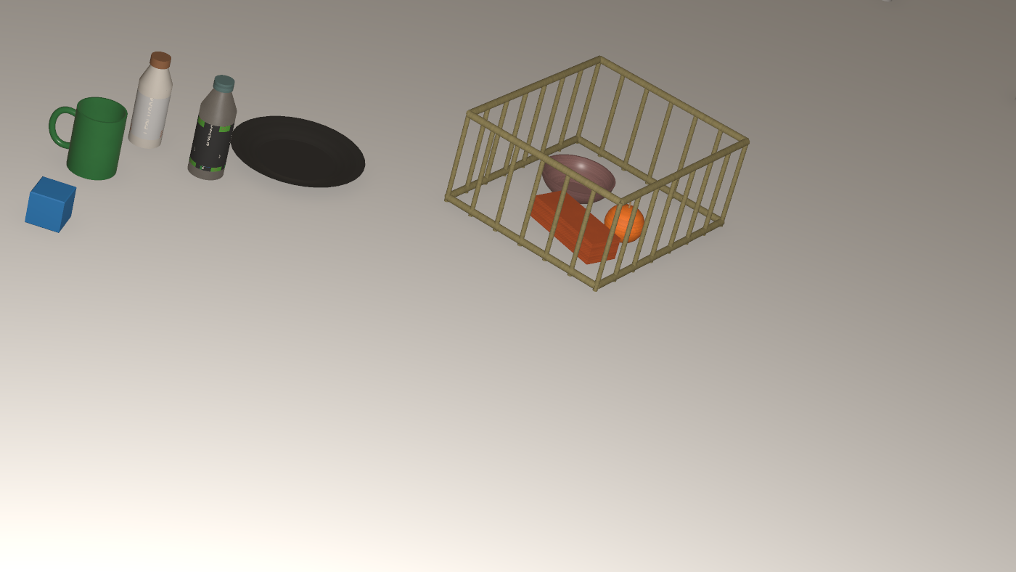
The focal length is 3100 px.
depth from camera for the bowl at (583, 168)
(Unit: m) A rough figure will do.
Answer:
4.8m
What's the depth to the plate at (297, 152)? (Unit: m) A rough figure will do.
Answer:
4.7m
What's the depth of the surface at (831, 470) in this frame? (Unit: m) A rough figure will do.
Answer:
4.3m
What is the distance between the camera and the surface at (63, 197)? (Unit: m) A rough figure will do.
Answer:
4.3m
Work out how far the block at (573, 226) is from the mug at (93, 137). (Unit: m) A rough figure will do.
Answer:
0.7m
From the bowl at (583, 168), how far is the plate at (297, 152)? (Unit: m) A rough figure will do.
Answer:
0.5m
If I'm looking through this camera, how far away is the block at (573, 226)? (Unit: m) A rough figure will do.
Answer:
4.6m
